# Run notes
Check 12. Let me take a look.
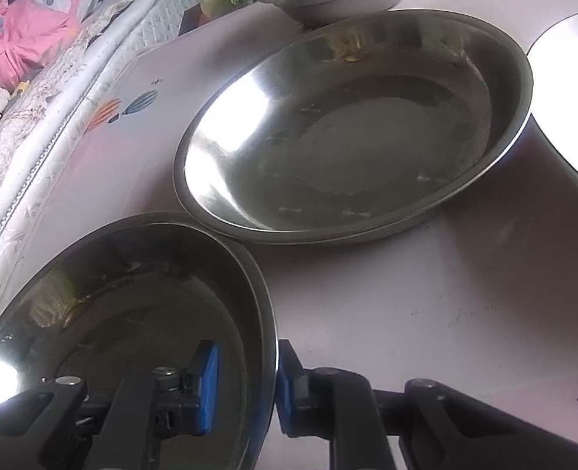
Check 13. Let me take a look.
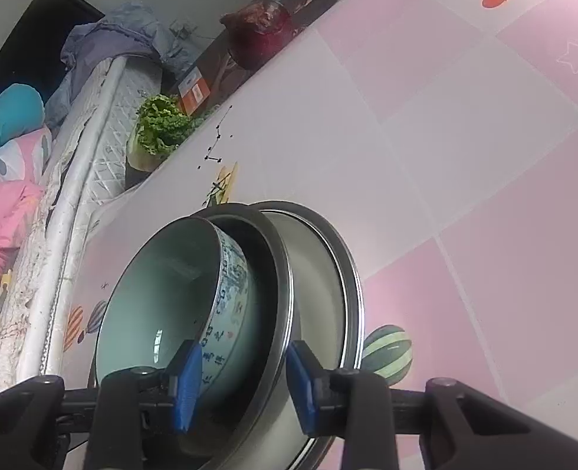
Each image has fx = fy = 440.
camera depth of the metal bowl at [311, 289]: 7.6 in
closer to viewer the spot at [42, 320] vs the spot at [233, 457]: the spot at [233, 457]
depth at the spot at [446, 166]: 9.3 in
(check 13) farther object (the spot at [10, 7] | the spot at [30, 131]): the spot at [10, 7]
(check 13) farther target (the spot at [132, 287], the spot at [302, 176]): the spot at [302, 176]
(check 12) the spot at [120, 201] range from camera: 12.7 in
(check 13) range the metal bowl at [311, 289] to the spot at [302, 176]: 5.8 in
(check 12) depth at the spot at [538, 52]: 7.3 in
